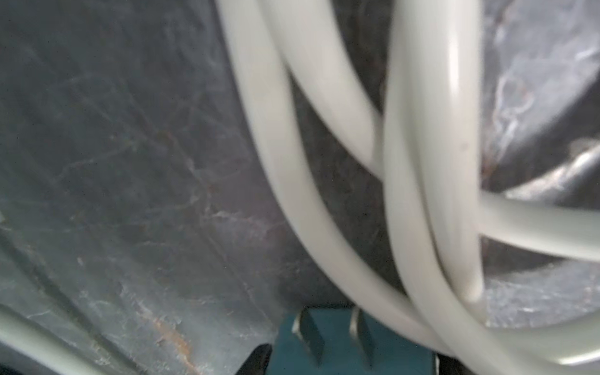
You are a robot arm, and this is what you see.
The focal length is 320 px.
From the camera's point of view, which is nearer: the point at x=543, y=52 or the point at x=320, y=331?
The point at x=543, y=52
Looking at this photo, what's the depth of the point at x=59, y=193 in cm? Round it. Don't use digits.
Ten centimetres
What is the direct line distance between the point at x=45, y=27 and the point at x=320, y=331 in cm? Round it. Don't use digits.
Nine centimetres
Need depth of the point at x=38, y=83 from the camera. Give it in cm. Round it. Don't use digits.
Eight centimetres
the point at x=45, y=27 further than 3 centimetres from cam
Yes
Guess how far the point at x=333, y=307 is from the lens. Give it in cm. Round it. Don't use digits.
Ten centimetres
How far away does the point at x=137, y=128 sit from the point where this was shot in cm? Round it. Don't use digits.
Eight centimetres
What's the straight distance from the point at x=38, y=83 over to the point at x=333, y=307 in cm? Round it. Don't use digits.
Nine centimetres
